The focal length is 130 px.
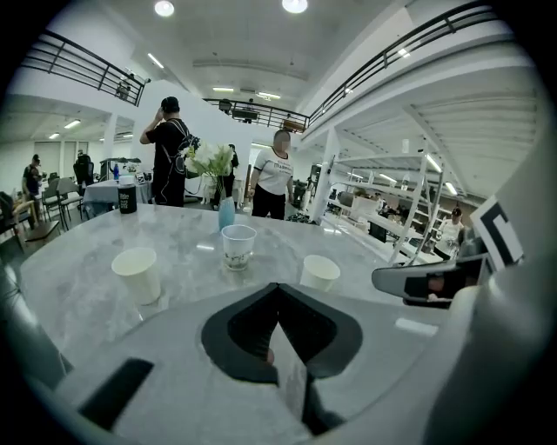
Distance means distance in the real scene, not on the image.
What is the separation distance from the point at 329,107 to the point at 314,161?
7.963 feet

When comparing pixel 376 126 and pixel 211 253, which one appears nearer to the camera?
pixel 211 253

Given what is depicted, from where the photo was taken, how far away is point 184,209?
56.6 centimetres

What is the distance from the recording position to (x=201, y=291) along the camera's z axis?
0.201 m

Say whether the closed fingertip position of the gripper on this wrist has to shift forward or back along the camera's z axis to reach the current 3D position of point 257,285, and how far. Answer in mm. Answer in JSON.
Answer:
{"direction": "forward", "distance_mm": 140}

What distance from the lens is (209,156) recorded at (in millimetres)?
320

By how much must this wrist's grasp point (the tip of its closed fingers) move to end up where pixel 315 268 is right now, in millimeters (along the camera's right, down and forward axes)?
(58, 37, 116)

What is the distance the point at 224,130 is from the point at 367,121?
10.919ft

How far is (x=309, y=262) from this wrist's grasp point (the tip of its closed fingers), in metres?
0.145

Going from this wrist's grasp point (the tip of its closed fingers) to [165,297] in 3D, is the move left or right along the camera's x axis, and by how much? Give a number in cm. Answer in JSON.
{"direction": "left", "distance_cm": 20.0}

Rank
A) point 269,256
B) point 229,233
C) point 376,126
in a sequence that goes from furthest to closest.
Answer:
point 376,126 > point 269,256 > point 229,233

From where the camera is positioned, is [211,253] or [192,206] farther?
[192,206]

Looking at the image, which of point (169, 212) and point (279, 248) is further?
point (169, 212)

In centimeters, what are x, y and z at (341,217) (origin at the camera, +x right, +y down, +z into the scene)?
(157.3, -3.5, 311.9)

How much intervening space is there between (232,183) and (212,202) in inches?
28.09

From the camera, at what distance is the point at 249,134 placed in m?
3.226

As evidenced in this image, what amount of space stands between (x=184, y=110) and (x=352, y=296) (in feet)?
14.740

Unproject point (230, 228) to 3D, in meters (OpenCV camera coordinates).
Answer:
(-0.111, 0.021, 0.291)

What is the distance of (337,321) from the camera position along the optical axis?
54mm

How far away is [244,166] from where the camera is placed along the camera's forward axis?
3.339 m

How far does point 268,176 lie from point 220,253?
122.7 centimetres

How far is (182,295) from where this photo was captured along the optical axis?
17.9 cm

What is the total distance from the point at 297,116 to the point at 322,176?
3.639m

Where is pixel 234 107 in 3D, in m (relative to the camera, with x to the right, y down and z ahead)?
(-1.622, -4.111, 3.828)

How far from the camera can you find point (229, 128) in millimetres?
2958

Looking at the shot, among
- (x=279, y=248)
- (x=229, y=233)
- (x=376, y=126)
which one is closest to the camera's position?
(x=229, y=233)

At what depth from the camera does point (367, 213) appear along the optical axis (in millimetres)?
1736
